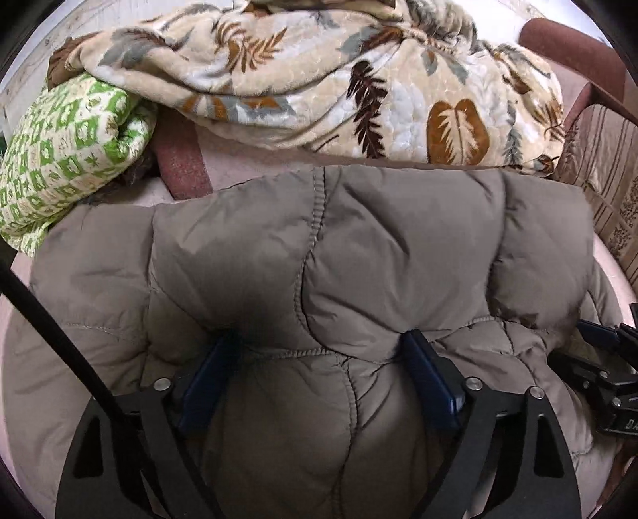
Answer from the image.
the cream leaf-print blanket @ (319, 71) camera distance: 23.8 centimeters.
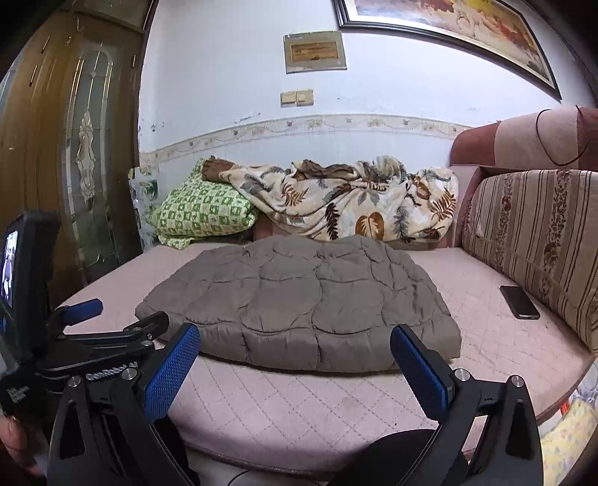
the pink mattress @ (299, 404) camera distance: 24.8 centimeters.
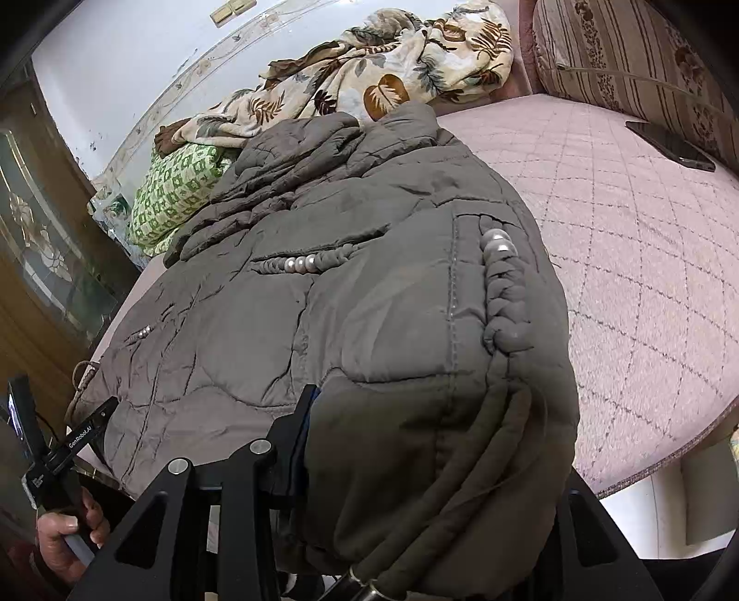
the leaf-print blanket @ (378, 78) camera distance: 48.3 centimeters.
